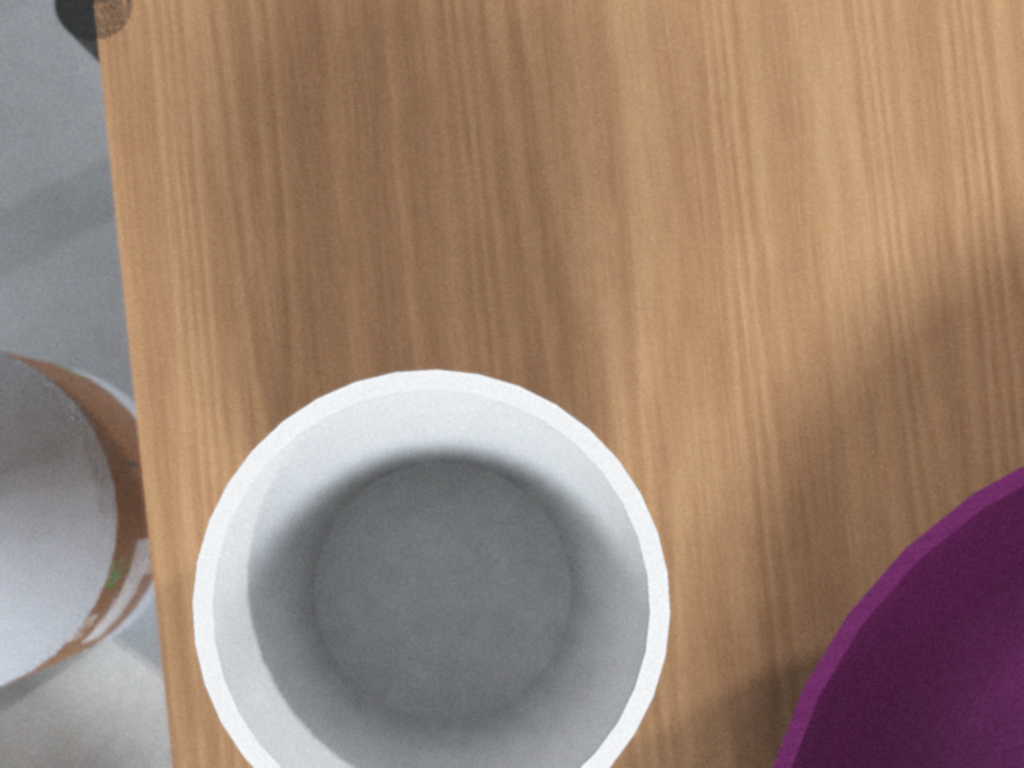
Is point <98, 412> or is the cup seen at <431, 585> the farther one from the camera? Answer: Point <98, 412>
Is point <331, 377> or is point <126, 548> the farther one from the camera? Answer: Point <126, 548>
Is point <33, 360> or is point <648, 282> the farther one from the camera? Answer: Point <33, 360>
